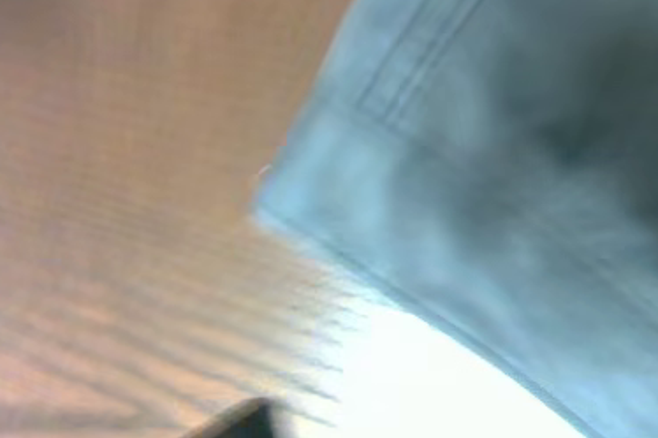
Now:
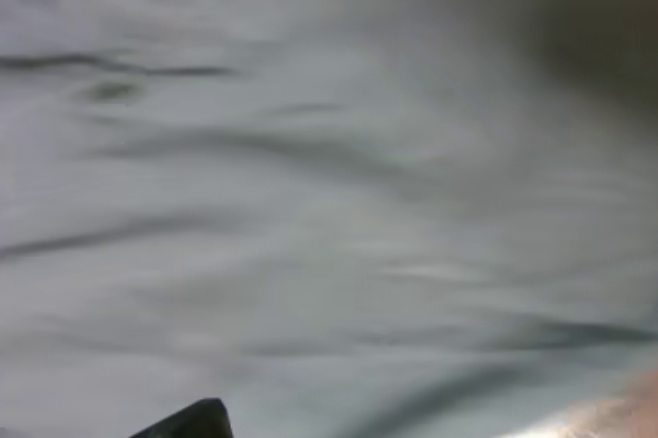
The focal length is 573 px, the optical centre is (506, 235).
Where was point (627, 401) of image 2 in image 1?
out of view
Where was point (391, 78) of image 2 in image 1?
out of view
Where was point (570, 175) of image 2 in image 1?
out of view
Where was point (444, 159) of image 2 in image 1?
out of view
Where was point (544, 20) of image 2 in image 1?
out of view
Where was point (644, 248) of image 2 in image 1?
out of view
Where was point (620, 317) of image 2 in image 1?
out of view
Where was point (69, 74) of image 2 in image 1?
out of view
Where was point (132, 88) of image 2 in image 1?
out of view
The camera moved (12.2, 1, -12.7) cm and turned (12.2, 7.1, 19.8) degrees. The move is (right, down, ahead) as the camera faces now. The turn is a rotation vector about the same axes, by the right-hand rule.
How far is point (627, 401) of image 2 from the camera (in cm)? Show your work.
In image 1: out of view, so can't triangulate
Depth by eye ≈ 25.1 cm
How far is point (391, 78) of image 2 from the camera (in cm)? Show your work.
In image 1: out of view, so can't triangulate
Depth by eye ≈ 25.4 cm
